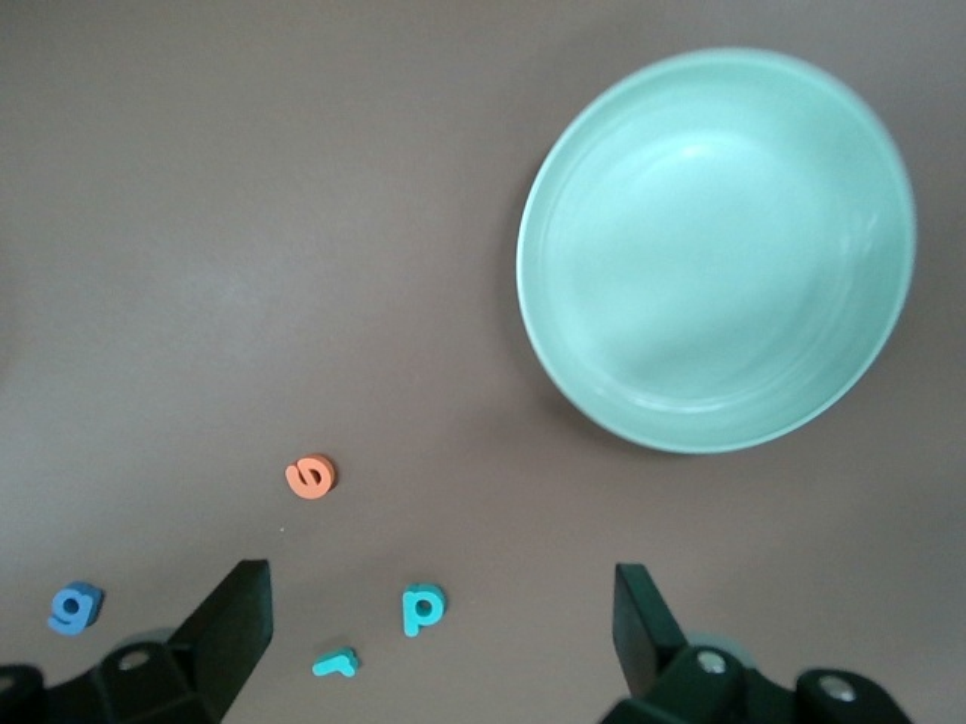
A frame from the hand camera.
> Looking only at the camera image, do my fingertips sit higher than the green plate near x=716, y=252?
No.
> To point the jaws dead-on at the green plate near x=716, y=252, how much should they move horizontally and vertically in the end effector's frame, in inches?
You'd move 5.3 inches to the right and 4.0 inches up.
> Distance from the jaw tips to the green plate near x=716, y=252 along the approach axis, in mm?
About 160 millimetres, forward only.
